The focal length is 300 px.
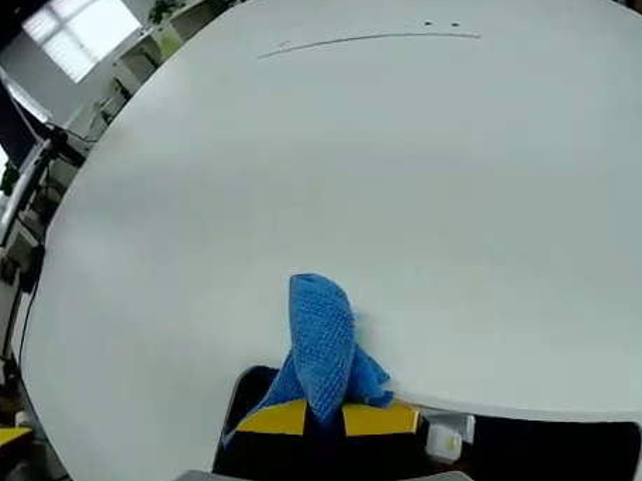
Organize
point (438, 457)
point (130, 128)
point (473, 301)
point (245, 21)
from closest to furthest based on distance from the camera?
point (438, 457), point (473, 301), point (130, 128), point (245, 21)

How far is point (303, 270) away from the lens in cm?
17.4

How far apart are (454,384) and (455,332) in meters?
0.026

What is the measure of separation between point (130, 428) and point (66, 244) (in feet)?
1.140

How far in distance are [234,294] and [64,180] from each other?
3233 mm

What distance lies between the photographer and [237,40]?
481mm

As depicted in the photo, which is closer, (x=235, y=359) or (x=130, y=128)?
(x=235, y=359)

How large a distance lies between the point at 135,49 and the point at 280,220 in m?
5.316

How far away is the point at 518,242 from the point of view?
138mm

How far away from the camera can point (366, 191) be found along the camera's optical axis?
187 millimetres

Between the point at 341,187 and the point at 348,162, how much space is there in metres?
0.023

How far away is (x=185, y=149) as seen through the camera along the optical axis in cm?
30.1

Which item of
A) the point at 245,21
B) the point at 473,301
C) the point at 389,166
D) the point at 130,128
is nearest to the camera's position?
the point at 473,301

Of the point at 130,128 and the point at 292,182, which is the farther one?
the point at 130,128

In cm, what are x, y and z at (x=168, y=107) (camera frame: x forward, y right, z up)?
(40.8, -24.7, 22.8)

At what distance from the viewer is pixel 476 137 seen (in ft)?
0.596

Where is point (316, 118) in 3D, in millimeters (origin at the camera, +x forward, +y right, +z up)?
(243, -3, 107)

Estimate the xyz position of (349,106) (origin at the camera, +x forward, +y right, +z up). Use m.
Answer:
(0.238, 0.026, 0.118)

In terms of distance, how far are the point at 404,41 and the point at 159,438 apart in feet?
1.457

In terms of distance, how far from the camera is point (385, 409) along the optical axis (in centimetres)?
8.9

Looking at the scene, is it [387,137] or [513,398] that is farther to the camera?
[387,137]

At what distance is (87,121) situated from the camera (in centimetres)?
325.4

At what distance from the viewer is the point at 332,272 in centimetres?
16.8
